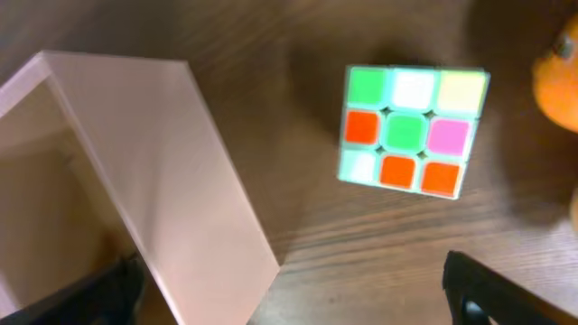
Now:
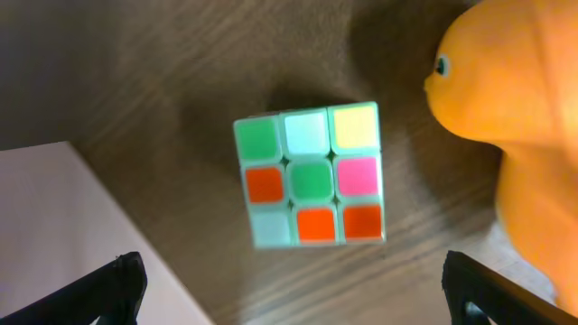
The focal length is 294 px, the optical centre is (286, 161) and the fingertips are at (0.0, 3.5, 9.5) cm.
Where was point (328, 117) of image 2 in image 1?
[438, 78]
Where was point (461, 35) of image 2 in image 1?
out of view
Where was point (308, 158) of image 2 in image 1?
[408, 112]
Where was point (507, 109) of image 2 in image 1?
out of view
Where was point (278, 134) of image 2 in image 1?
[387, 84]
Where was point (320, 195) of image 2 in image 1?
[409, 146]
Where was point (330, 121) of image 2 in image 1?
[440, 82]
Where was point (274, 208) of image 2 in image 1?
[364, 148]
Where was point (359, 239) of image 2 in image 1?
[433, 192]
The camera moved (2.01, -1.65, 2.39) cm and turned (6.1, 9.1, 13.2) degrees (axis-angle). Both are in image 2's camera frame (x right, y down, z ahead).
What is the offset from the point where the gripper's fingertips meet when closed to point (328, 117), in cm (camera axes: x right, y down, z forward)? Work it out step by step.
Match in image 1: (438, 78)
Lens distortion: small
Corrected for the turn = (438, 78) rotated by (-6.1, -9.1, -13.2) degrees = (363, 90)
Parallax in x = 363 − 328 = 35 px
Pixels from centre = 363 − 286 = 77 px
Depth = (focal length × move right − pixels from centre × move ahead) ÷ parallax = (294 × 2.01 − 77 × 2.39) ÷ 35 = (590.94 − 184.03) ÷ 35 = 406.91 ÷ 35 = 11.6 cm
Right of the camera = (x − centre x) × depth ÷ focal length = (328 − 286) × 11.6 ÷ 294 = 1.7 cm
Down from the camera = (y − centre y) × depth ÷ focal length = (117 − 161) × 11.6 ÷ 294 = -1.7 cm
Offset = (right, down, depth) − fingertips = (1.7, -1.7, 11.6) − (0.0, 3.5, 9.5) = (1.7, -5.2, 2.1) cm
Would the fingertips close on that exact spot? no
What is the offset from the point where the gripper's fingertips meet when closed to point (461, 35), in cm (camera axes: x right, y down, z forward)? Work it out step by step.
Match in image 1: out of view, so can't triangulate
Estimated depth ≈ 11.3 cm
Right of the camera = (x − centre x) × depth ÷ focal length = (461 − 286) × 11.3 ÷ 294 = 6.7 cm
Down from the camera = (y − centre y) × depth ÷ focal length = (35 − 161) × 11.3 ÷ 294 = -4.8 cm
Offset = (right, down, depth) − fingertips = (6.7, -4.8, 11.3) − (0.0, 3.5, 9.5) = (6.7, -8.3, 1.8) cm
Would the fingertips close on that exact spot? no
